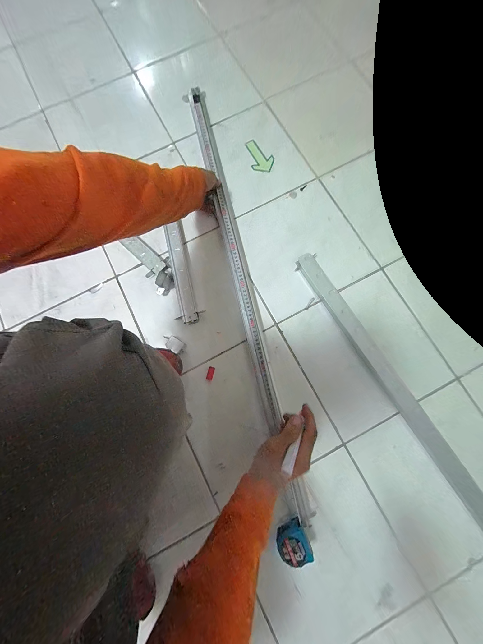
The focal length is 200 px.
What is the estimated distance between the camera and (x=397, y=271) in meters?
0.511

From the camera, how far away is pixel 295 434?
1.072 ft

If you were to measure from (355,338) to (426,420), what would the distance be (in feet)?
0.711

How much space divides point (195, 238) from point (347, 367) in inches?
19.43

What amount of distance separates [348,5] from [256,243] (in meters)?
0.648

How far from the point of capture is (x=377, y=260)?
1.687ft

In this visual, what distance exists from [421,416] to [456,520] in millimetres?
221

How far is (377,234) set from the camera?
0.533 m

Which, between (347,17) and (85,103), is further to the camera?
(85,103)

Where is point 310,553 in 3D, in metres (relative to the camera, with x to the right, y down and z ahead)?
(0.125, 0.422, 0.374)

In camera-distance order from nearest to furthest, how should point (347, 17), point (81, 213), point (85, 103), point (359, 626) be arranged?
point (81, 213), point (359, 626), point (347, 17), point (85, 103)

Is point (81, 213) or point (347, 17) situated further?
point (347, 17)

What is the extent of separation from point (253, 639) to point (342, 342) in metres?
0.595

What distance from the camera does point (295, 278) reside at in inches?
20.17

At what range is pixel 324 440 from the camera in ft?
1.497

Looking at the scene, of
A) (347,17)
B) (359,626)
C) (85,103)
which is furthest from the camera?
(85,103)

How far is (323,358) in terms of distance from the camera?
47.5cm

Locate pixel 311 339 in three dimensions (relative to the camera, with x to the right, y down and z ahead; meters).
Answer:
(0.165, 0.041, 0.483)

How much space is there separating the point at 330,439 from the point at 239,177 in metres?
0.709

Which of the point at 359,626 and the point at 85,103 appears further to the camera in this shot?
the point at 85,103

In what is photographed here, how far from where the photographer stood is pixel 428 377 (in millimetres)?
467

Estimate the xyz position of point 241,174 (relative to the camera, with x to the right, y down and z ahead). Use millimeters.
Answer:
(-1, -418, 580)

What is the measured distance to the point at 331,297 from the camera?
48.9 cm
